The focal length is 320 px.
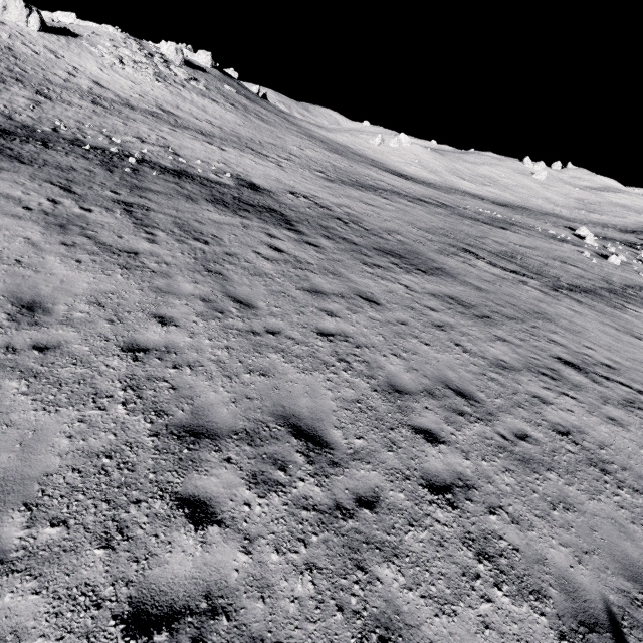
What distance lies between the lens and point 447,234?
2180 cm

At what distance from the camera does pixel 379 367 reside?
7.48 m

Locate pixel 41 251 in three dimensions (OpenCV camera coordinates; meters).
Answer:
(-6.68, -1.67, 7.67)

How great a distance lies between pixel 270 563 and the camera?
3750 mm

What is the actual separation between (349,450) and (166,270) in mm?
6554

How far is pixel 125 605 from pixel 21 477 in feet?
6.48

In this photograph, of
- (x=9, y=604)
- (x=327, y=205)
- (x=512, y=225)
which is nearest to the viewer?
(x=9, y=604)

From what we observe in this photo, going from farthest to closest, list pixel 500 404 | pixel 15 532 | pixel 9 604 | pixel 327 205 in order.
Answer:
pixel 327 205, pixel 500 404, pixel 15 532, pixel 9 604

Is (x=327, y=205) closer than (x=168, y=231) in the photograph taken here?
No

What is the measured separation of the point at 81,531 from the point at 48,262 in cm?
645

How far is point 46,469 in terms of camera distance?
393 centimetres

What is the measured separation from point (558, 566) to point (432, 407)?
2958 mm

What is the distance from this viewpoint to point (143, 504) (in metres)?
3.90

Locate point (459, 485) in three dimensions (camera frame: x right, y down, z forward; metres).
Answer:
(2.30, 2.73, 5.34)

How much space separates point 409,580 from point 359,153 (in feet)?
231

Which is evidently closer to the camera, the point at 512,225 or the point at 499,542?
the point at 499,542

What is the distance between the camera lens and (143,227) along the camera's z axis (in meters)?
10.3

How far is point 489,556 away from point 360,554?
76.5 inches

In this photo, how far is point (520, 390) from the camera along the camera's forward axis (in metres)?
8.27

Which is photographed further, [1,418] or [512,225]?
[512,225]

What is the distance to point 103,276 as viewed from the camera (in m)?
7.53

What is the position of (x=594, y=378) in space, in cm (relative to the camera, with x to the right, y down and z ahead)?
(848, 177, 1000)

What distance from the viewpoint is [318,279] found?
10.6 m
